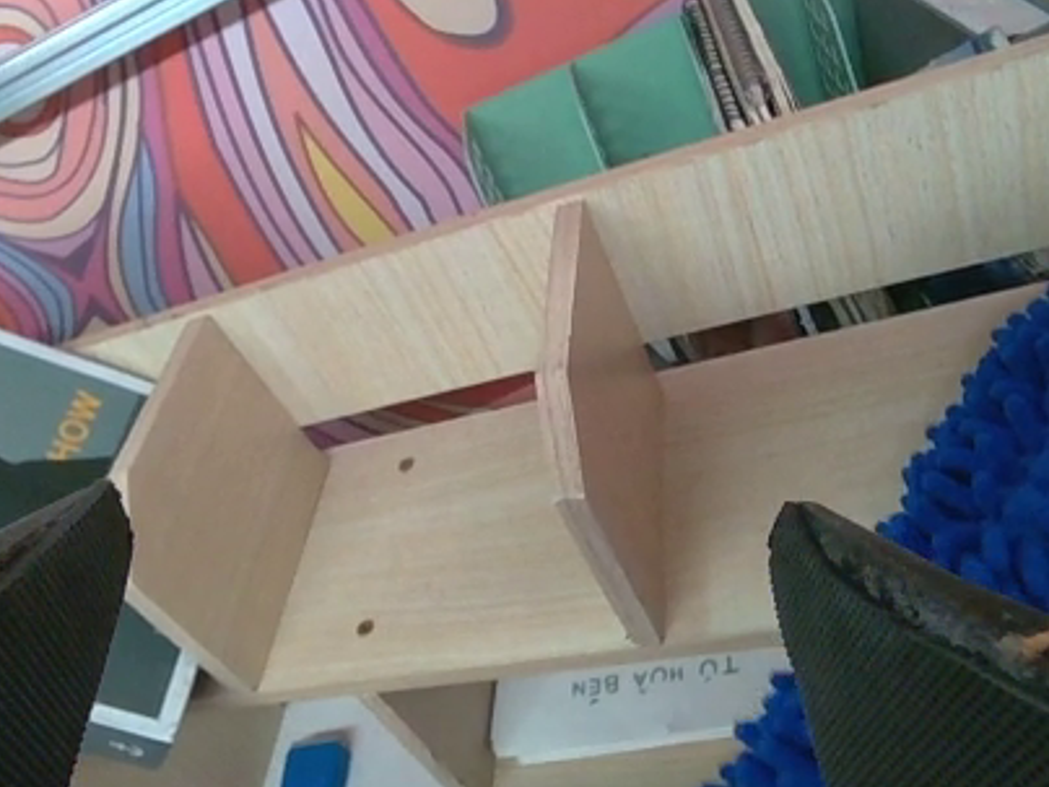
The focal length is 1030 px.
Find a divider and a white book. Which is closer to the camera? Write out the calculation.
Divider: at (598, 385), depth ≈ 37.1 cm
White book: at (580, 712), depth ≈ 50.8 cm
Depths: 37.1 < 50.8
Answer: divider
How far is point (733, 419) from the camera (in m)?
0.438
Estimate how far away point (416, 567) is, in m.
0.464
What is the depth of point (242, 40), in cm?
70.2
